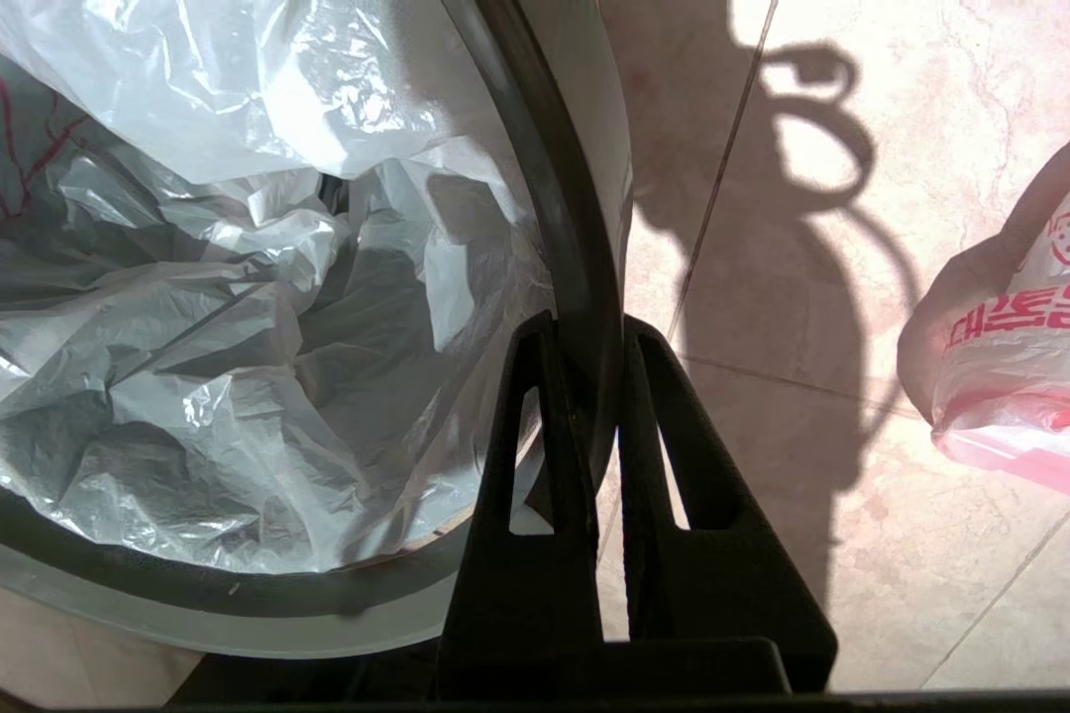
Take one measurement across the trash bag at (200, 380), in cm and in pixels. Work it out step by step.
True span ≈ 12.2 cm
Edges: (176, 560), (234, 137)
Span in pixels = √((234 − 176)² + (560 − 137)²) = 427 px
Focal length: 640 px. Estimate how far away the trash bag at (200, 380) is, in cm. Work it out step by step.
Depth = focal length × true span / span in pixels = 640 × 12.2 / 427 = 18.3 cm
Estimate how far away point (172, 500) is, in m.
0.19
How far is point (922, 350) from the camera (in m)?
0.40
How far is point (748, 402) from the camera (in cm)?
43.9
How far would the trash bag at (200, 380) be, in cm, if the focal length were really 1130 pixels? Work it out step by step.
Depth = focal length × true span / span in pixels = 1130 × 12.2 / 427 = 32.3 cm
